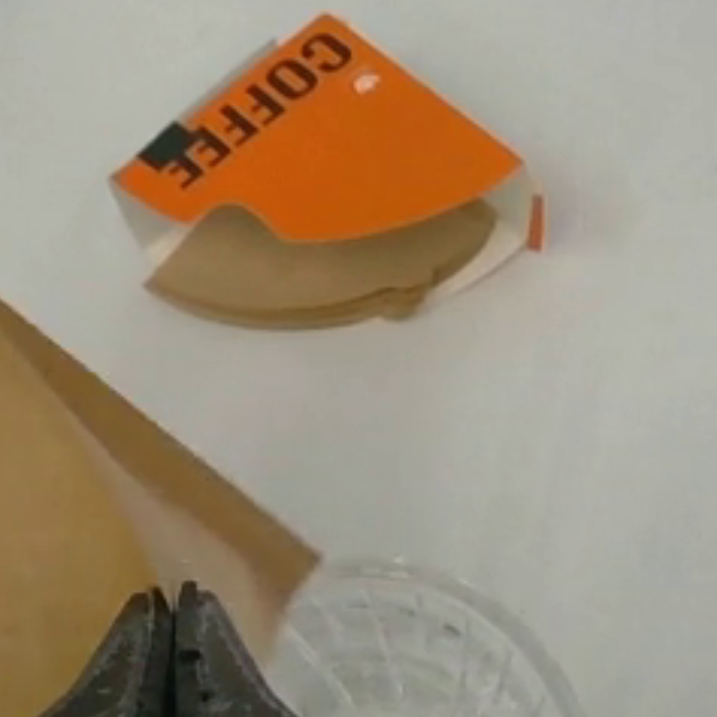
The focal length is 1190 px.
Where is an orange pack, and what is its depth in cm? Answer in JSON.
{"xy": [322, 195], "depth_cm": 49.1}
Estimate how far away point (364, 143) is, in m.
0.497
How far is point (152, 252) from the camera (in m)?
0.573
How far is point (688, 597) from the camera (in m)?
0.450
